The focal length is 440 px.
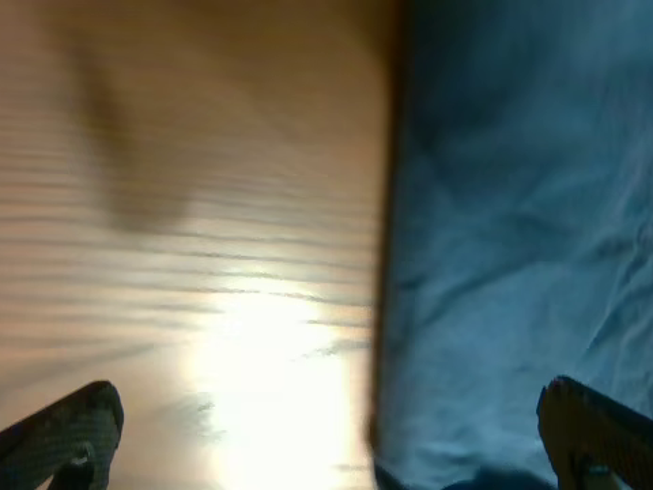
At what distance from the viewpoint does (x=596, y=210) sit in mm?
188

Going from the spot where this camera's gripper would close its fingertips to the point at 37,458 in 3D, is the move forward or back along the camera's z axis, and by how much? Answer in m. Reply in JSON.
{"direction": "back", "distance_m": 0.024}

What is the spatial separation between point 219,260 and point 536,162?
12.9 cm

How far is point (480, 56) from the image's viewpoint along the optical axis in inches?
6.14

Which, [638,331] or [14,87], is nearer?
[14,87]

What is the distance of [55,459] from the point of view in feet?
0.247

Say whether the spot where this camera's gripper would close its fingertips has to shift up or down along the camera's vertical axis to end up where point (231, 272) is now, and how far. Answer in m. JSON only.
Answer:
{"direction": "up", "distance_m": 0.024}

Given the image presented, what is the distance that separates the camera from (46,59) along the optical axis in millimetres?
130

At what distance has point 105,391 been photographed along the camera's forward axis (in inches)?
3.59

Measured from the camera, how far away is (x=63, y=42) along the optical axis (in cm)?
13.0

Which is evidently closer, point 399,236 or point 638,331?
point 399,236

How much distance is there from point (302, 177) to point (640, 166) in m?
0.146

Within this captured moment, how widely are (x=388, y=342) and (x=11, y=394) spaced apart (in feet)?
0.478

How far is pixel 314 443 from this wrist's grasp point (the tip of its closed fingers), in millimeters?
119

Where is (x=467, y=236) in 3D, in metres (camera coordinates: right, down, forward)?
(0.057, -0.004, 0.179)

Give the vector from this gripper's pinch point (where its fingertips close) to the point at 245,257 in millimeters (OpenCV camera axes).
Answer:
(-30, -29, 69)

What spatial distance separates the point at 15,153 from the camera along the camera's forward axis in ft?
0.448

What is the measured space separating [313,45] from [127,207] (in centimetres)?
8.2

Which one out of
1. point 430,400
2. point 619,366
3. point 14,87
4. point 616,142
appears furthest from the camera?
point 619,366

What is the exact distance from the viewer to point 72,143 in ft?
0.457

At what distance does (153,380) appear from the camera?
0.172 metres

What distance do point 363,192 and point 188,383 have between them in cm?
10.2

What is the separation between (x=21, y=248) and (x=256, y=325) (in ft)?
0.278

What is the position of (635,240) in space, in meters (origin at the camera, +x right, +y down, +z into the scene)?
(0.144, -0.002, 0.202)

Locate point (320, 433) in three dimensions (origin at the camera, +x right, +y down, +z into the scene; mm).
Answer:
(-3, 85, 199)

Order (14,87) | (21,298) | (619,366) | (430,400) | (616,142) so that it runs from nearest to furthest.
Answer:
(14,87), (21,298), (616,142), (430,400), (619,366)
